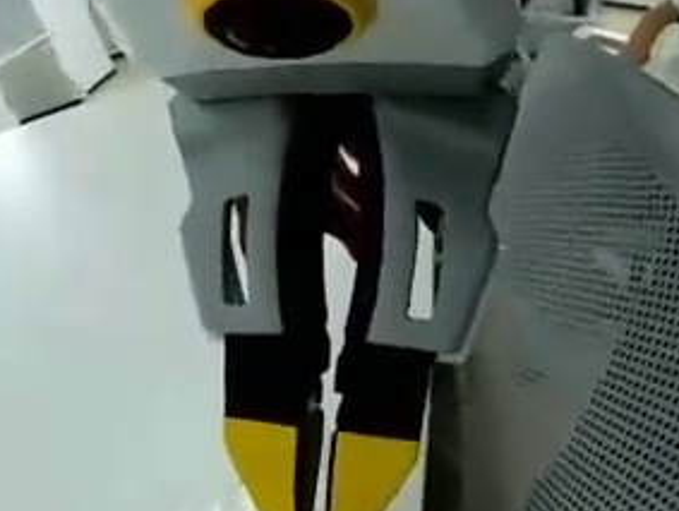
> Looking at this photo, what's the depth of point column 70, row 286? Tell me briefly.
Estimated at 384 millimeters.
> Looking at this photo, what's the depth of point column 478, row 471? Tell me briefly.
Estimated at 213 millimeters.
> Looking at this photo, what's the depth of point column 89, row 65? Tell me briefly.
Estimated at 3712 millimeters.
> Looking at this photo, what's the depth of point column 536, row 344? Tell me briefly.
Estimated at 218 millimeters.
